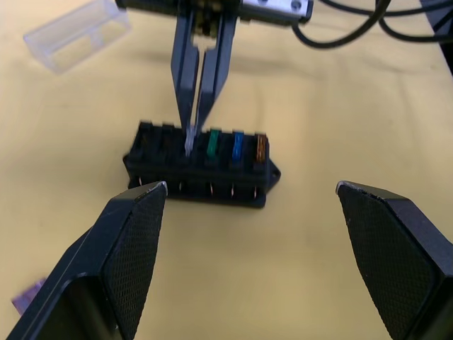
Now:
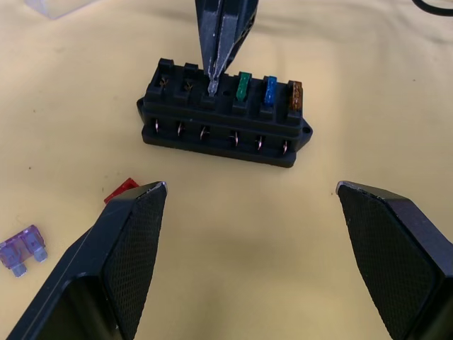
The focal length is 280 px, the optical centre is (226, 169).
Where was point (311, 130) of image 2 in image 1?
[279, 173]
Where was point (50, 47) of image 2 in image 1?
[55, 101]
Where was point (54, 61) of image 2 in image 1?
[58, 115]
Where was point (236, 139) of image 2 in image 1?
[211, 189]
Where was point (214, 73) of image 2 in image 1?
[190, 135]
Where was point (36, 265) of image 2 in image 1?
hidden
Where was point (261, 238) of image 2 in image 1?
[231, 276]
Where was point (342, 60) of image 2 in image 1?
[315, 101]
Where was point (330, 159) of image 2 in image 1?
[297, 200]
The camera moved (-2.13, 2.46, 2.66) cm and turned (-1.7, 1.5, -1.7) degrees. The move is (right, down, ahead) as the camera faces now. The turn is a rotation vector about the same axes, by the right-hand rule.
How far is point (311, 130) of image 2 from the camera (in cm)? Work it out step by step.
Match in image 1: (279, 173)
Lens distortion: small
Without the rotation = (279, 173) rotated by (1.7, -1.5, 1.7) degrees = (271, 166)
Parallax in x = 271 - 311 = -40 px
Pixels from centre = 271 - 226 = 45 px
Depth = (focal length * move right - pixels from centre * move ahead) / parallax = (280 * (-2.13) - 45 * 2.66) / (-40) = (-596.4 - 119.7) / (-40) = -716.1 / (-40) = 17.9 cm
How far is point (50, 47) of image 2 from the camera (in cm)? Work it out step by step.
Match in image 1: (55, 101)
Lens distortion: small
Without the rotation = (55, 101) rotated by (1.7, -1.5, 1.7) degrees = (46, 86)
Parallax in y = 86 - 47 = 39 px
Pixels from centre = 86 - 169 = -83 px
Depth = (focal length * move down - pixels from centre * move ahead) / parallax = (280 * 2.46 - (-83) * 2.66) / 39 = (688.8 - (-220.78)) / 39 = 909.58 / 39 = 23.3 cm
